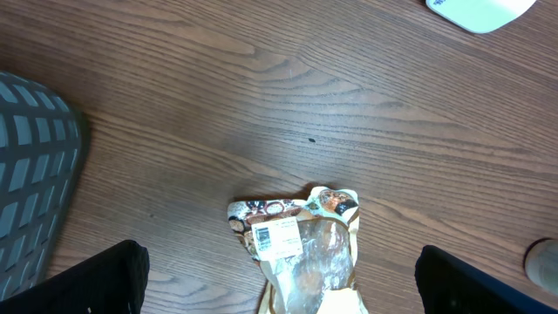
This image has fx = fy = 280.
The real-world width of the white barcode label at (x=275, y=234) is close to 1.9in.
